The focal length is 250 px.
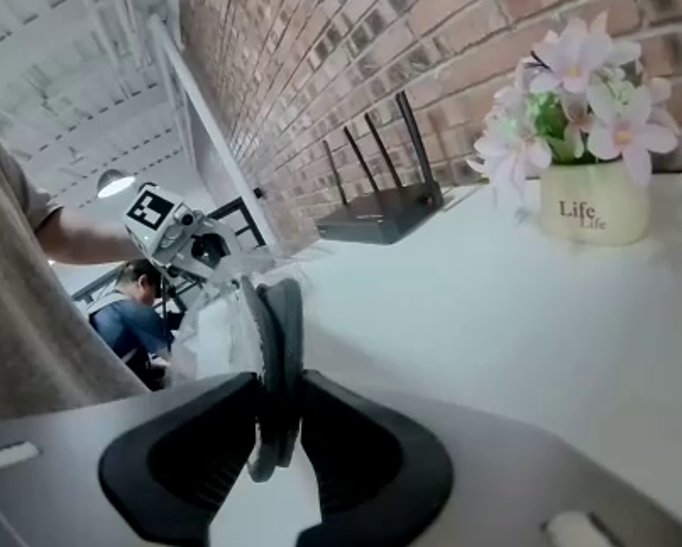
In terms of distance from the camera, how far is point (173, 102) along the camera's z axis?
2.205 metres

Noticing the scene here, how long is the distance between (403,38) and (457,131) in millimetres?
217

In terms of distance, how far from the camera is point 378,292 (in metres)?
0.332

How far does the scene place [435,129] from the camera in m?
0.500

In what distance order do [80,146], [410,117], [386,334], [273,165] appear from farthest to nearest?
[80,146]
[273,165]
[410,117]
[386,334]

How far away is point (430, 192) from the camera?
45.1 cm

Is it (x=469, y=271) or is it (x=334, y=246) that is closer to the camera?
(x=469, y=271)

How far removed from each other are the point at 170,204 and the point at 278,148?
1009mm

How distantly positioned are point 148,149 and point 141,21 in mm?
2973

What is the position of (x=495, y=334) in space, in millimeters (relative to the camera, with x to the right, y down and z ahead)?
(128, 51, 205)

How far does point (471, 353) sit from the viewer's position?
201 mm

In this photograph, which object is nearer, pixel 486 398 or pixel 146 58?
pixel 486 398

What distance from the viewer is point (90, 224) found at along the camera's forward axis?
0.915ft

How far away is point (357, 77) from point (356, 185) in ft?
1.174

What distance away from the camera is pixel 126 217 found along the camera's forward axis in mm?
256

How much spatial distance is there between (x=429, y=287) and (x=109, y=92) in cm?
364.6

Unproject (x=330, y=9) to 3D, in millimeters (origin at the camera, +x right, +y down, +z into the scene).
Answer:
(16, -638, 441)

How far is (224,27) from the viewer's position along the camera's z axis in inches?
30.81

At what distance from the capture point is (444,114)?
1.513ft

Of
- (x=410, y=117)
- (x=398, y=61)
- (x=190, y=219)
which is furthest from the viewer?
(x=398, y=61)

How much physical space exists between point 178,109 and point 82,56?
142.4cm

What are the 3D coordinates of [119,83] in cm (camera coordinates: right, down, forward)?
(-239.7, -214.2, 168.4)

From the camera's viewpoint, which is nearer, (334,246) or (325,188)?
(334,246)
